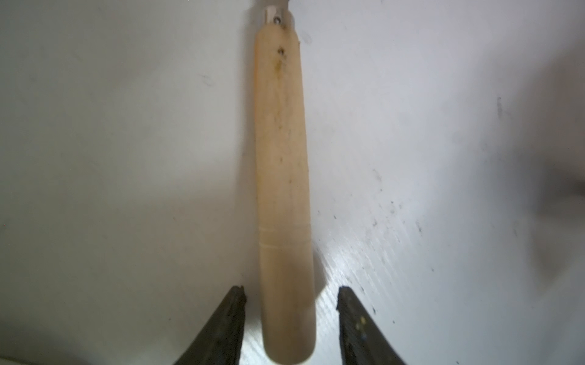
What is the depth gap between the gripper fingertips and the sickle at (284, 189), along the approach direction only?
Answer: 1.3cm
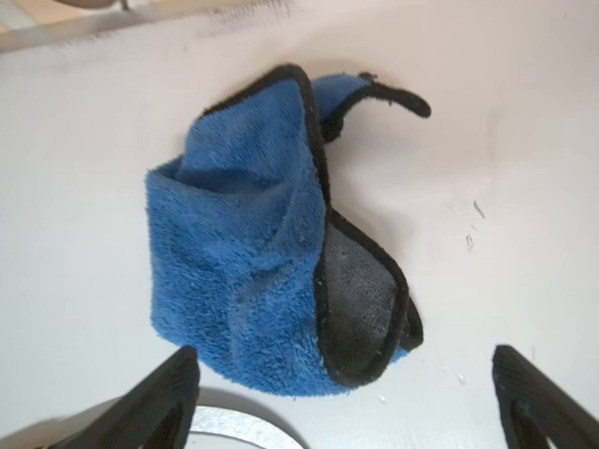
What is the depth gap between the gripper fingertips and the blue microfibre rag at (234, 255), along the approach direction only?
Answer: 6.6cm
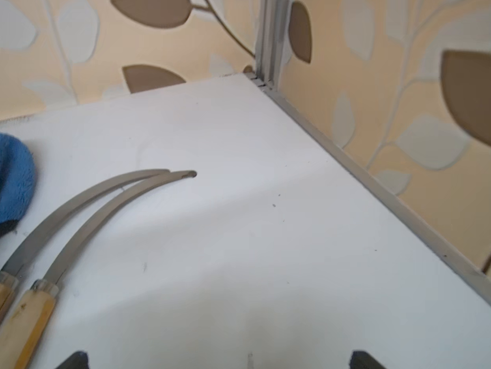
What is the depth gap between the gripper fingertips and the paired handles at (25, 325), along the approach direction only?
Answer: 6.2cm
